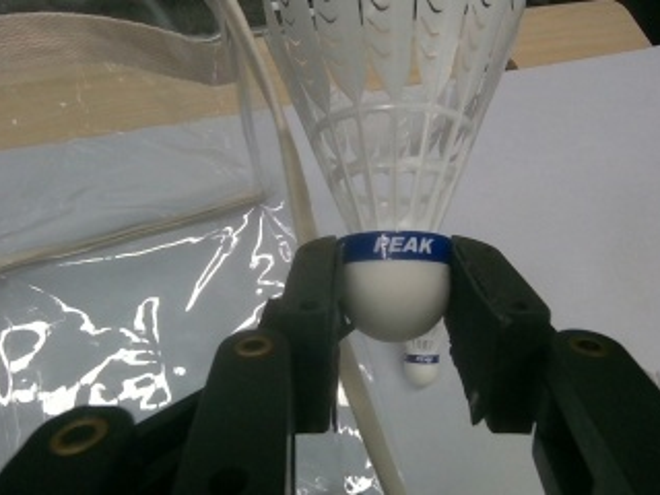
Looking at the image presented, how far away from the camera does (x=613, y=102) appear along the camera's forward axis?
1.612ft

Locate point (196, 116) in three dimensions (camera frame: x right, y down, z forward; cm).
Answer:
(-11.5, -11.4, 39.3)

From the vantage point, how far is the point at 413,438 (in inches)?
12.93

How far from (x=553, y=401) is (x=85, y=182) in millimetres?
372

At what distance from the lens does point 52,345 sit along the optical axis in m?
0.315

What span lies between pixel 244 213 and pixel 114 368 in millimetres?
147

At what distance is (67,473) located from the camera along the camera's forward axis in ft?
0.170

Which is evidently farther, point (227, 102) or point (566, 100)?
point (566, 100)

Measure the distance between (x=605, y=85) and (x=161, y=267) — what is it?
1.681 ft

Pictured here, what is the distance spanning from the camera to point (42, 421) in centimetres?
29.9

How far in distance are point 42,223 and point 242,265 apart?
0.149 metres

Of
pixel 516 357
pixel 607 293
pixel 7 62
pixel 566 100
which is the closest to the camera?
pixel 516 357

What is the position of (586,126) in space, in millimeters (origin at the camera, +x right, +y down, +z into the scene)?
(279, -131, 471)

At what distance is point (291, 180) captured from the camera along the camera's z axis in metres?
0.145

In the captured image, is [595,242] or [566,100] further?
[566,100]

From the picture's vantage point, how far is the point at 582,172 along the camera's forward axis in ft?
1.469

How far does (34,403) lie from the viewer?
302 millimetres
